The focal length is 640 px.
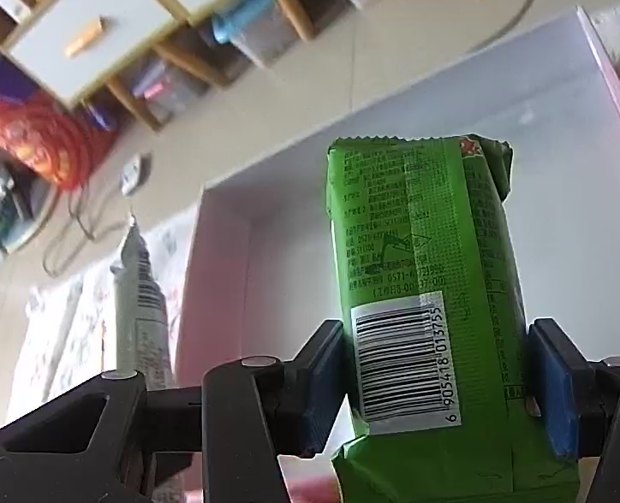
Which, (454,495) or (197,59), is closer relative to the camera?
(454,495)

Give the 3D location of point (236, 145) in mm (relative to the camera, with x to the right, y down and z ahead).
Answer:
(-137, -190, 1161)

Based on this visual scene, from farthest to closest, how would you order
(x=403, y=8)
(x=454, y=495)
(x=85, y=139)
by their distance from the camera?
1. (x=85, y=139)
2. (x=403, y=8)
3. (x=454, y=495)

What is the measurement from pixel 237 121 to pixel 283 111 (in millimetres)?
130

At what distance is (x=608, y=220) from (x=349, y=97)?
2.590 ft

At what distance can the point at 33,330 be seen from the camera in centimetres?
57.4

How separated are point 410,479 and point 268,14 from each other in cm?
114.7

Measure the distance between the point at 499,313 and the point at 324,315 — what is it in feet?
0.735

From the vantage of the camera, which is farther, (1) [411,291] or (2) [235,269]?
(2) [235,269]

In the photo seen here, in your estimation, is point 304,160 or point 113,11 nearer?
point 304,160

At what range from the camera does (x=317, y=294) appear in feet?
1.154

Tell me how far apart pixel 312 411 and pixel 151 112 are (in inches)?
53.88

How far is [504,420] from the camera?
0.112 metres

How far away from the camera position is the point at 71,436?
0.271 feet

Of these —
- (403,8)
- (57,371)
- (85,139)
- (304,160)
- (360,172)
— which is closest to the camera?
(360,172)

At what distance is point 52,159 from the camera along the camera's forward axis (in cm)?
149.8

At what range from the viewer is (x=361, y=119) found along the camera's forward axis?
345 millimetres

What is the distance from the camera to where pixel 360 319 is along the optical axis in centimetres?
12.8

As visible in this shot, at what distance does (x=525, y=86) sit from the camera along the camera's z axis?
1.027 feet

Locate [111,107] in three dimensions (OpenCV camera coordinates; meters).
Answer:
(-0.470, -0.319, 1.414)

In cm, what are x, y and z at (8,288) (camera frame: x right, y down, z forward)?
(-84.5, 12.0, 164.4)

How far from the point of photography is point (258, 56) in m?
1.218

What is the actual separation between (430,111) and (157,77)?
1.066 m
